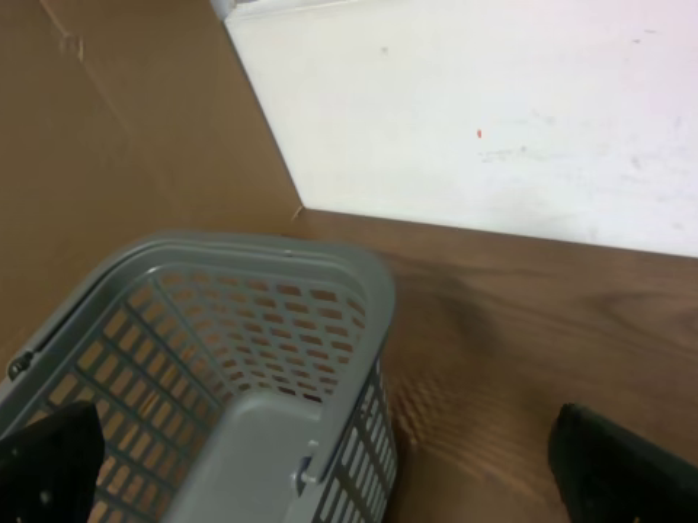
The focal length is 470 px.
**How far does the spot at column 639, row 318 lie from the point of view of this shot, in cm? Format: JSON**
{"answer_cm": 56.9}

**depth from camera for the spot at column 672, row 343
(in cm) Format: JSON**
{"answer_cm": 53.8}

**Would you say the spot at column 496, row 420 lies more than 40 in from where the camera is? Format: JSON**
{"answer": false}

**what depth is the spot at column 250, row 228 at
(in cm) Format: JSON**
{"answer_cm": 80.1}

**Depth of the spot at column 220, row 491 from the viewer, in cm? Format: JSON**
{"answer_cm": 53.0}

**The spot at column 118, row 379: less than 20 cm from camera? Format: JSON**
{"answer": false}

